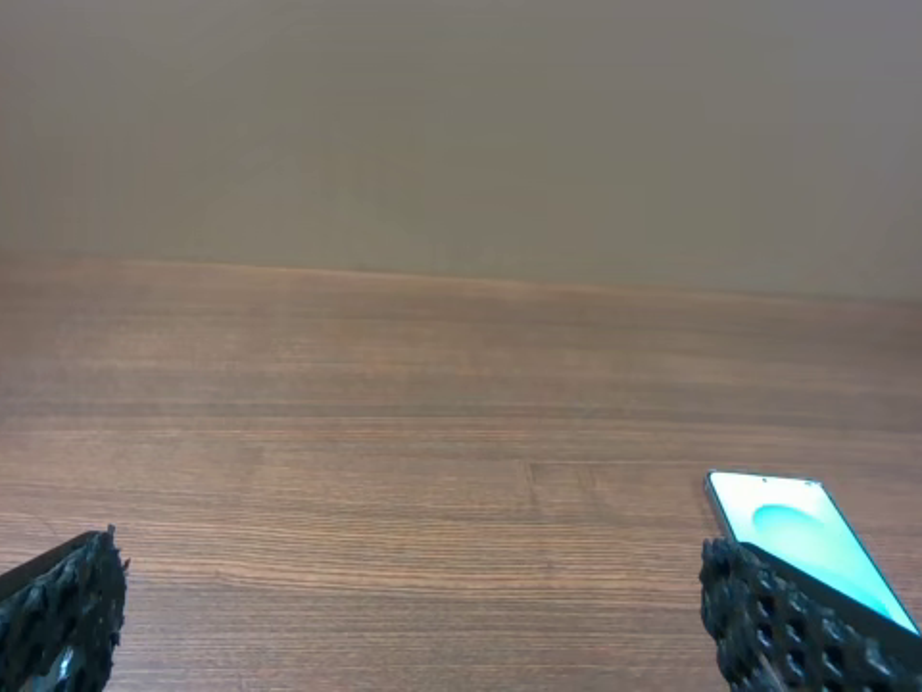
How far should the end effector advance along its axis to be level with the phone?
A. 0.348 m
B. 0.201 m
C. 0.116 m
=> B
You're trying to reach the phone. Move left or right?
A. right
B. left
=> A
